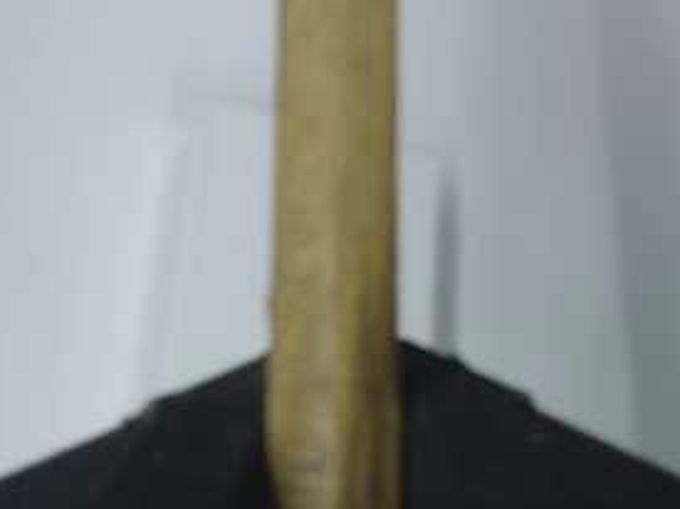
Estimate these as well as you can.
Operator: is the handle at (335, 176) closer than 0.09 m to the camera
A. Yes
B. No
Robot: B.
Operator: The spot at (656, 198) or the spot at (255, 273): which one is farther away from the camera?
A. the spot at (656, 198)
B. the spot at (255, 273)
Robot: A.
Operator: Camera-to-raised white strip at (196, 176) range?
A. 0.343 m
B. 0.547 m
Robot: A.
